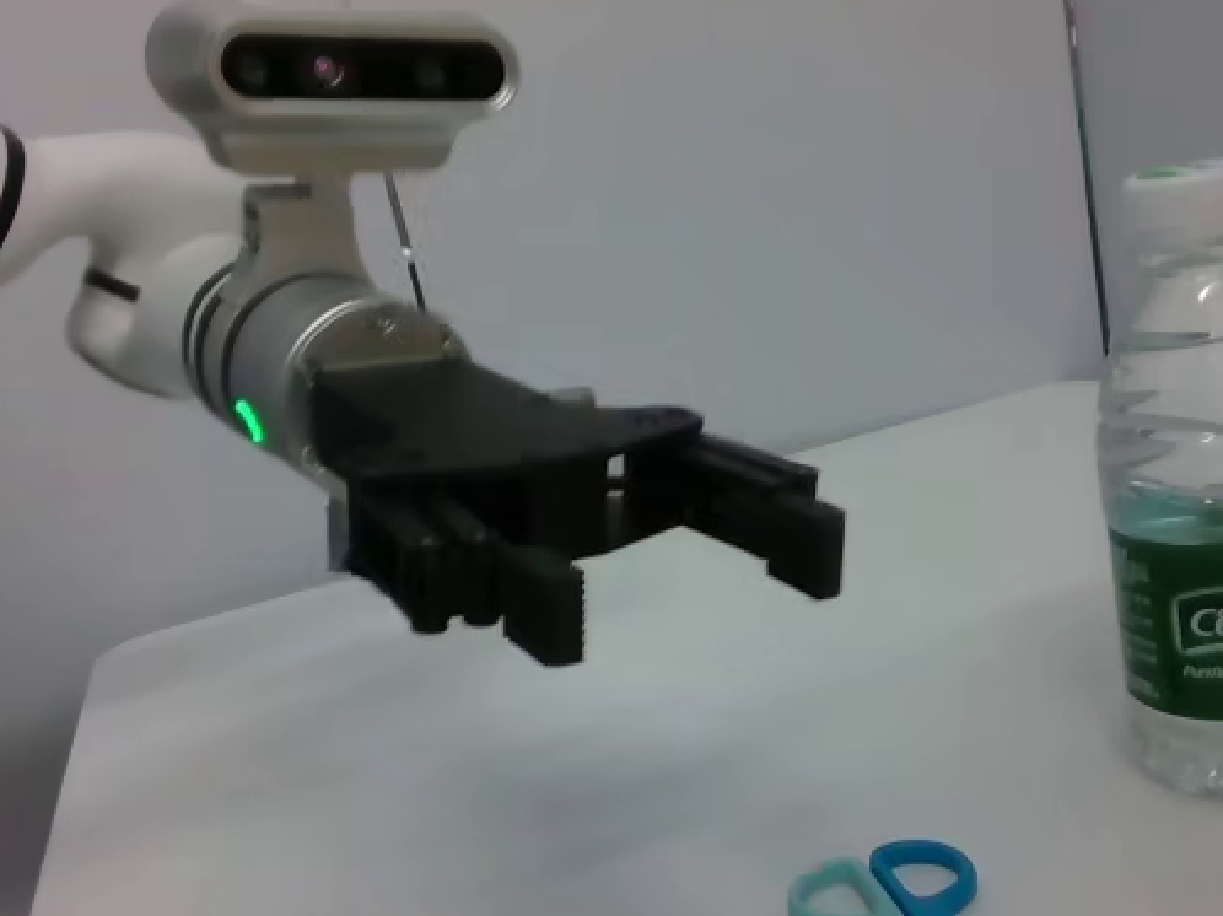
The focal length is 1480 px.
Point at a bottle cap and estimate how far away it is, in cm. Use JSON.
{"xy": [1197, 202], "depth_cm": 38.6}
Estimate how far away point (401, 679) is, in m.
0.661
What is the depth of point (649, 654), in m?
0.628
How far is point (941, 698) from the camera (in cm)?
53.4
